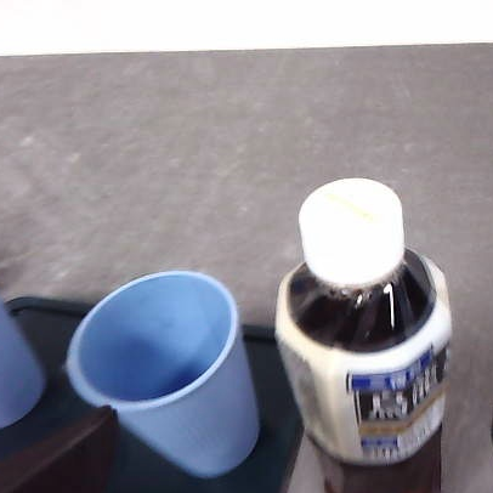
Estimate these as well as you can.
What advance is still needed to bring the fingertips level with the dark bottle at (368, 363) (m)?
0.047 m
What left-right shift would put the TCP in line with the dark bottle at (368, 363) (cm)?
1.9 cm right
